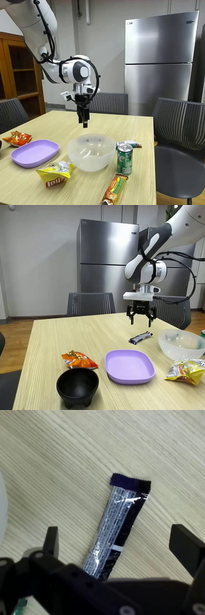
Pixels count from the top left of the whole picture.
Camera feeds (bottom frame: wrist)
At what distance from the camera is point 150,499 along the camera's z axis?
0.255m

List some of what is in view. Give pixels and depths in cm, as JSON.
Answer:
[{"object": "bar", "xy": [116, 523], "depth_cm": 24.1}]

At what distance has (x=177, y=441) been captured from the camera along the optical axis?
239 mm

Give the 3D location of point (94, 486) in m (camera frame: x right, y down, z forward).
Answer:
(-0.009, -0.031, 0.247)

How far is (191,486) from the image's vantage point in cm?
25.4

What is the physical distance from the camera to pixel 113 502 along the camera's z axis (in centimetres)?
23.6

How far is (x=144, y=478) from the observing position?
0.248 meters

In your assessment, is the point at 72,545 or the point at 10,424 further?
the point at 72,545

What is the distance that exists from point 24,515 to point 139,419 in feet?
0.568

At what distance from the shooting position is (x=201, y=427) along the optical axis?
0.236 m

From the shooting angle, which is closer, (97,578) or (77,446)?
(77,446)

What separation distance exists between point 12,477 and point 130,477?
14.0 cm

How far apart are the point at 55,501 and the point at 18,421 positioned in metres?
0.099

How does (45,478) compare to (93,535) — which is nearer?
(45,478)

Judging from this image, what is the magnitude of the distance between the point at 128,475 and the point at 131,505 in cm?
3.6

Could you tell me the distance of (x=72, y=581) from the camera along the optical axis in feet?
0.273

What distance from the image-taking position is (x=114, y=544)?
9.78 inches

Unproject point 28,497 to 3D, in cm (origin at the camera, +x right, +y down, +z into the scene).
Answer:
(-9.1, -1.8, 24.6)
